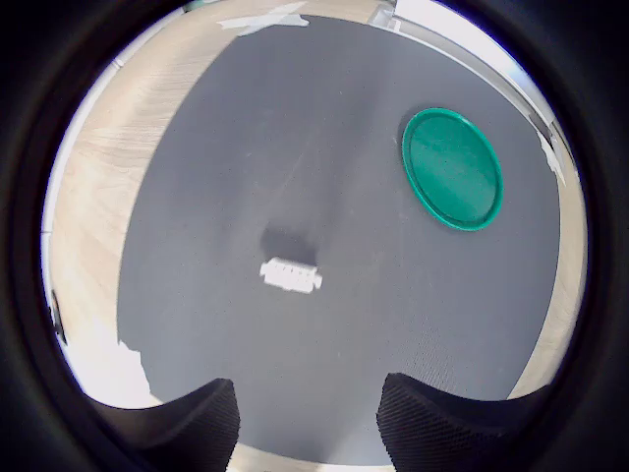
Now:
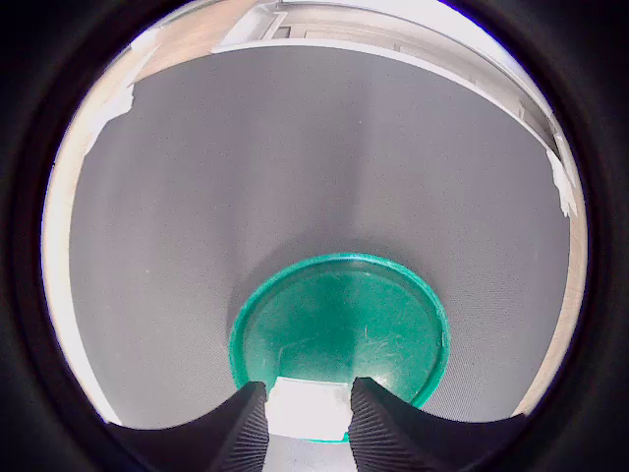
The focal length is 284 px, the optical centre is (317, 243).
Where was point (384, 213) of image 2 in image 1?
[465, 112]
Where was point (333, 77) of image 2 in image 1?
[439, 62]
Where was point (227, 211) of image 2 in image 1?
[403, 86]
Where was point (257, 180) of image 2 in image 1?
[415, 81]
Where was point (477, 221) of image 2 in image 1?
[500, 133]
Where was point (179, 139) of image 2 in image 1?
[368, 52]
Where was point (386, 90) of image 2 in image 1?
[460, 75]
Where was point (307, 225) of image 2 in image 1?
[438, 103]
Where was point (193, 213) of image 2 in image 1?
[383, 81]
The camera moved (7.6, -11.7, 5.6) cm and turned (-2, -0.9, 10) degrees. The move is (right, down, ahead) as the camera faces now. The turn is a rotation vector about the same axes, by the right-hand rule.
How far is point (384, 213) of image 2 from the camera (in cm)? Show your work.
Match in image 1: (465, 112)
Lens distortion: too large to triangulate
Estimated depth ≈ 9.5 cm
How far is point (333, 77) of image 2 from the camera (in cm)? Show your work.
Match in image 1: (439, 62)
Lens distortion: too large to triangulate
Estimated depth ≈ 9.6 cm
